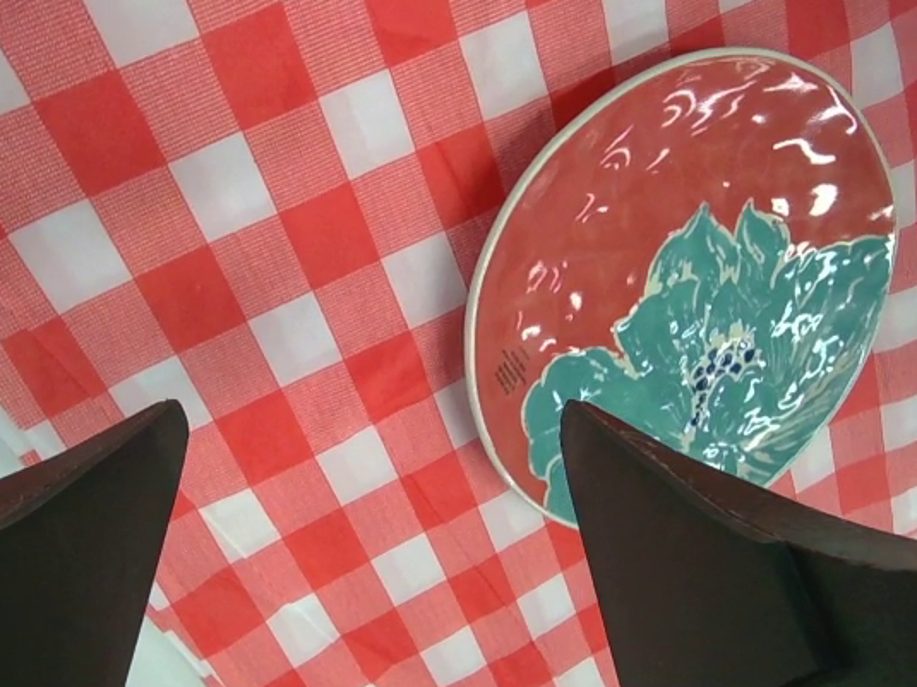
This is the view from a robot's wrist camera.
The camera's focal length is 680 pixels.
Determine whether the teal flower @ (741, 345) is positioned to the right of the gripper in the frame.

Yep

Determine whether the cloth @ (196, 161) is positioned to the right of the gripper in the frame.

Nope

Please estimate how far the teal flower @ (741, 345) lies ahead of the gripper tips along its pointing axis. I need it in centimeters. Leave out the unit.

12.0

